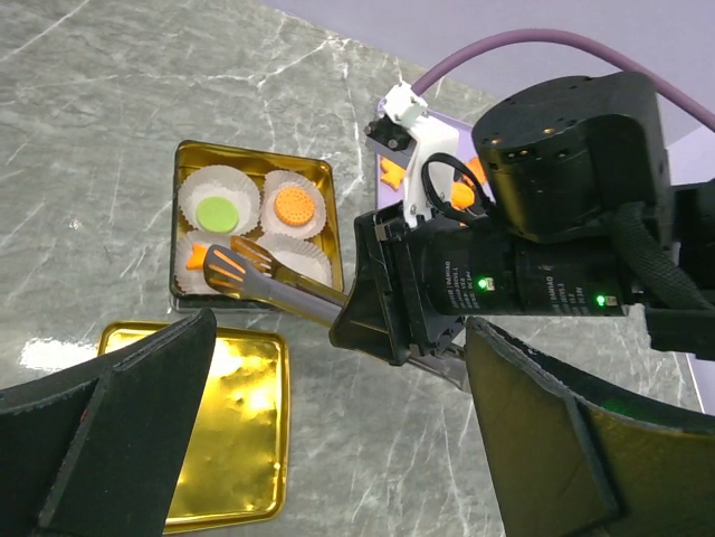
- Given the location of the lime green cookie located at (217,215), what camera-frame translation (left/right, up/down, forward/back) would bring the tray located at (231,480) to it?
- left 0.035 meters; up 0.253 meters; forward 0.072 meters
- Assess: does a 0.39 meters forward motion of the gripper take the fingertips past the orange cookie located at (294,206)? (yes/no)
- yes
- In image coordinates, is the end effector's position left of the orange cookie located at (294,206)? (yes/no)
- no
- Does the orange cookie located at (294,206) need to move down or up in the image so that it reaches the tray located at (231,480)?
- down
